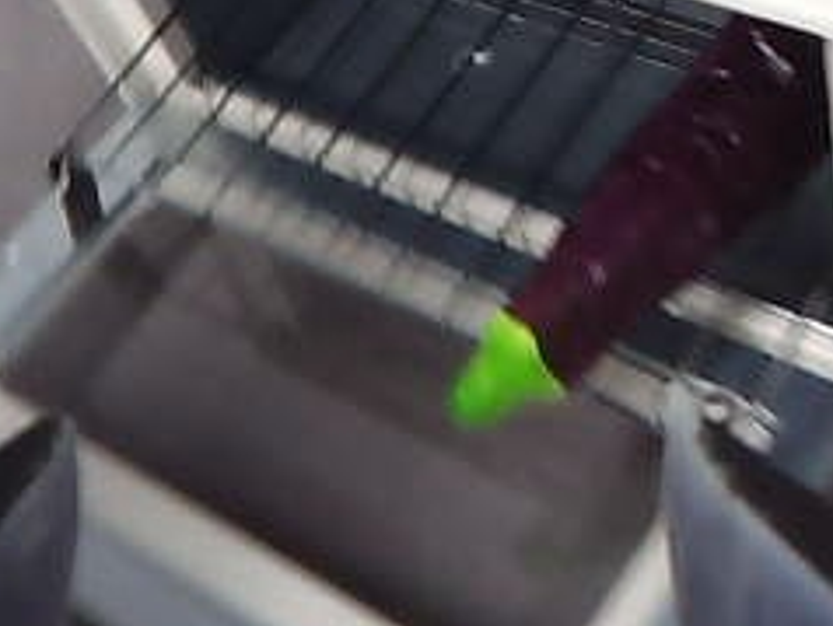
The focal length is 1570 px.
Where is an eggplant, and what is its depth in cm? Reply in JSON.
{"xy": [670, 201], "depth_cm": 40.8}
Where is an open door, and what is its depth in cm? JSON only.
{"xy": [292, 522], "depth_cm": 50.4}
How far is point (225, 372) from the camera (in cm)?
54.6
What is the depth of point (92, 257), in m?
0.592
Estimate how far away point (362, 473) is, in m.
0.508
